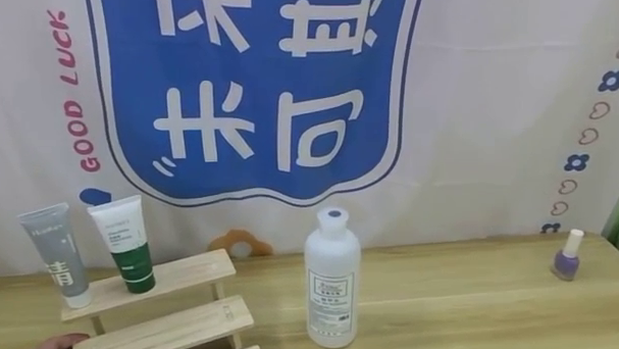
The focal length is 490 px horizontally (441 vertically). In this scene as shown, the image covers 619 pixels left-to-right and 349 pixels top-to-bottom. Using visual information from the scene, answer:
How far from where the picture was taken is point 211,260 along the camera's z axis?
57.1cm

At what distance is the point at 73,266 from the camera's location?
491 millimetres

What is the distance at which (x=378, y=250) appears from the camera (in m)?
0.796

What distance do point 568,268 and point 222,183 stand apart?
500mm

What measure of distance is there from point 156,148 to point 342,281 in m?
0.302

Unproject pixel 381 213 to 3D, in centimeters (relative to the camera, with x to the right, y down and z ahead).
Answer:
(10.8, 6.6, 76.0)

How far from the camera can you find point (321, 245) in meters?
0.532

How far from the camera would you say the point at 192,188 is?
672 millimetres

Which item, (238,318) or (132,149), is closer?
(238,318)

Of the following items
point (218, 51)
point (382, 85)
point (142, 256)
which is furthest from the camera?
point (382, 85)

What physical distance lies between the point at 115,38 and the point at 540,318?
65.5 cm

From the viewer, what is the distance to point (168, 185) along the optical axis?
0.660 meters

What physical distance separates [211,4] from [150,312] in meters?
0.403

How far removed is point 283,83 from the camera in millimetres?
585

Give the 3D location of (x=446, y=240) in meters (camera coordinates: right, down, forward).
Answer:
(0.219, 0.120, 0.812)

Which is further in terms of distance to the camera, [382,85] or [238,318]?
[382,85]

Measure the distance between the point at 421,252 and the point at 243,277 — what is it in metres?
0.282

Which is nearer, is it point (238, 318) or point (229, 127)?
point (238, 318)

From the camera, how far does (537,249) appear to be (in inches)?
30.64

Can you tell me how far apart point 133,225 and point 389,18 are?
15.43 inches

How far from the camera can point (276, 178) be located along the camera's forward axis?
0.686 meters

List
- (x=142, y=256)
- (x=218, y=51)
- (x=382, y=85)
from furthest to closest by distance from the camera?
(x=382, y=85)
(x=218, y=51)
(x=142, y=256)

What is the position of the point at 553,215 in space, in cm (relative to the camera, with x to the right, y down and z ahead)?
(38.0, 7.3, 80.5)
